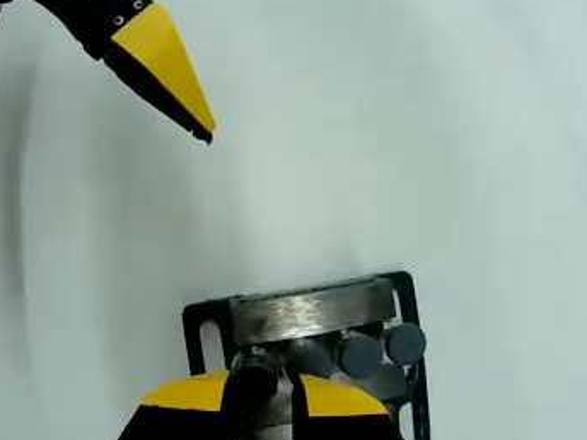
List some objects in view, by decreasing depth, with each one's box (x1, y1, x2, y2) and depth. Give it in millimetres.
- silver metal block: [230, 278, 398, 346], 160 mm
- dark gray cylinder: [384, 322, 427, 365], 139 mm
- dark gray cylinder: [338, 333, 382, 379], 137 mm
- dark gray cylinder: [288, 338, 338, 379], 136 mm

